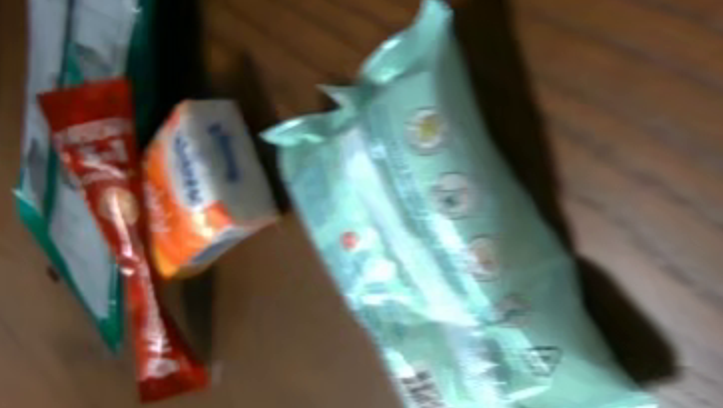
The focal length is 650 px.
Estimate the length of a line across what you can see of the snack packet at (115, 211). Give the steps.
Physical size: about 14.7 cm
Opposite edges: (81, 87), (166, 397)
Size in pixels = sqrt((166 - 81)^2 + (397 - 87)^2) = 321 px
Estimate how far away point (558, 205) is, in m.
0.191
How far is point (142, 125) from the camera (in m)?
0.266
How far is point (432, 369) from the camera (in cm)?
20.2
